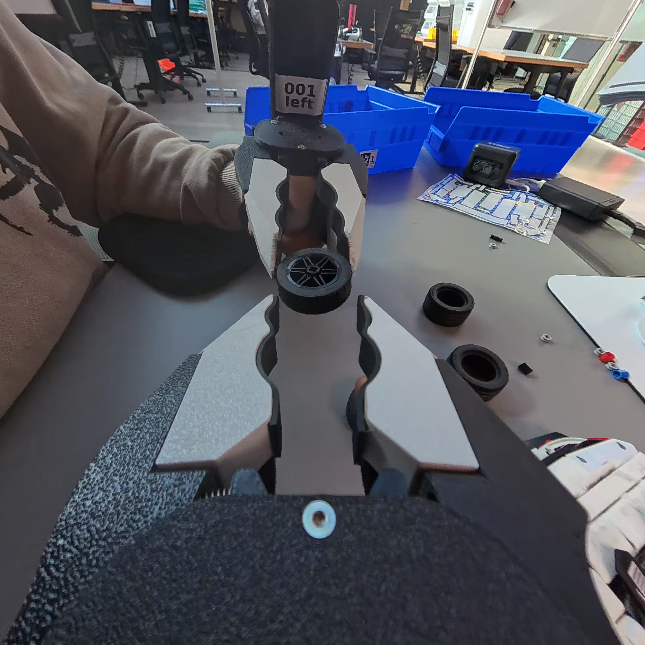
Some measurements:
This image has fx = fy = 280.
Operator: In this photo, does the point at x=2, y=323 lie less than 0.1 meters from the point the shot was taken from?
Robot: Nope
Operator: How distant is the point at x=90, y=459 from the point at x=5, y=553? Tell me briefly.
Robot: The 3D distance between the point at x=5, y=553 and the point at x=90, y=459 comes to 49 millimeters.
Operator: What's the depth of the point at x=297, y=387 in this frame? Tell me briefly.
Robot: The point at x=297, y=387 appears at a camera distance of 218 millimeters.
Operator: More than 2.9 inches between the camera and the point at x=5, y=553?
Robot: Yep
